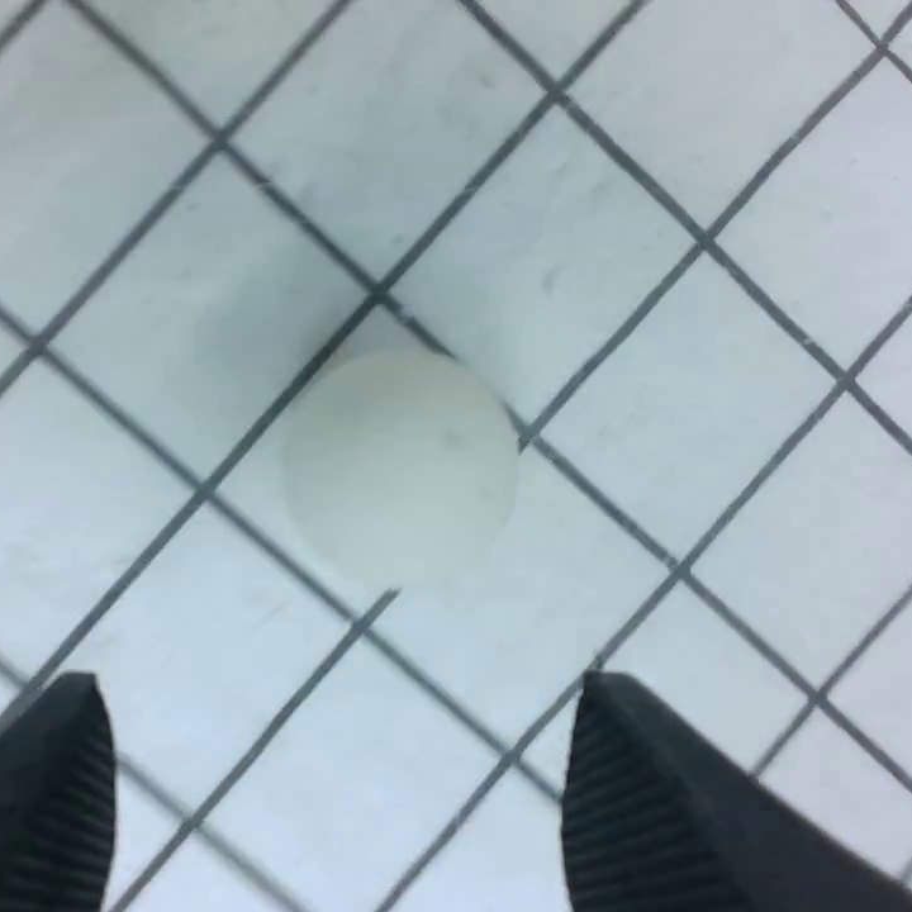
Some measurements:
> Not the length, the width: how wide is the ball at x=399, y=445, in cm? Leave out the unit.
4.3
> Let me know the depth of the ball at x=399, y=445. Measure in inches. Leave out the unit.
8.2
